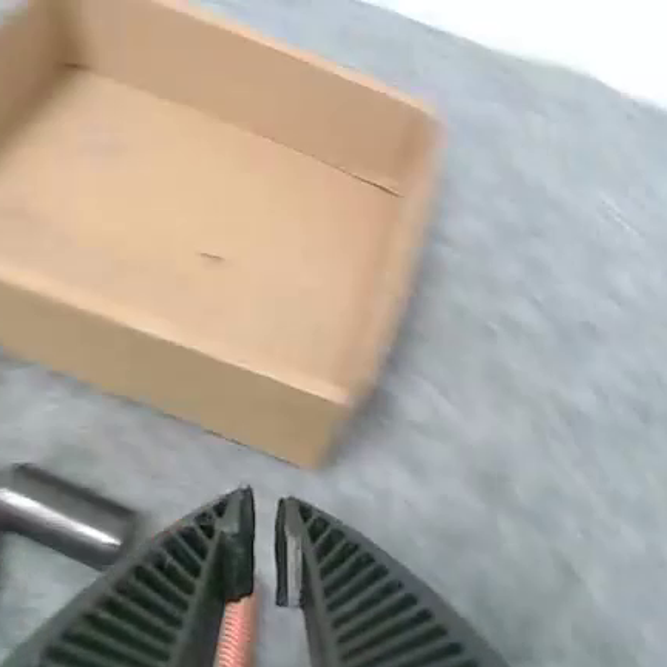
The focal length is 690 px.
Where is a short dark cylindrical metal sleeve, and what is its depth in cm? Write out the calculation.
Pixel: (64, 516)
Endpoints: (44, 544), (70, 483)
Apparent size = sqrt((70 - 44)^2 + (544 - 483)^2) = 66 px
Real size ≈ 1.7 cm
Depth = focal length * real size / apparent size = 690 * 1.7 / 66 = 17.8 cm
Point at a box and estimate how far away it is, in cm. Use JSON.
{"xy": [150, 199], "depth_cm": 29.3}
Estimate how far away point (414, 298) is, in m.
0.300
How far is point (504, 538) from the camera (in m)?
0.237
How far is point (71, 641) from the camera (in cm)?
8.8
